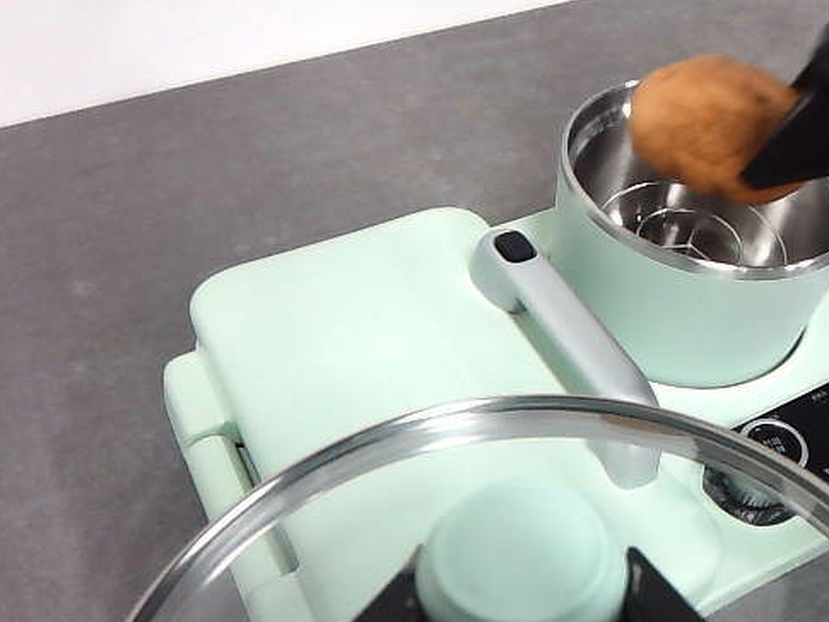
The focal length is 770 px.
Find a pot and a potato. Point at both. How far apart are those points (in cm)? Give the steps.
Pot: pixel (682, 291), depth ≈ 36.1 cm
Potato: pixel (703, 123), depth ≈ 36.3 cm
Offset across the image ≈ 7.9 cm
Depth offset = 36.3 - 36.1 = 0.2 cm
Straight-line distance = √(offset across the image² + depth offset²) = √(7.9² + 0.2²) = 7.9 cm
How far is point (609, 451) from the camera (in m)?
0.336
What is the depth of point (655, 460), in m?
0.335
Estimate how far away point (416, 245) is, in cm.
41.8
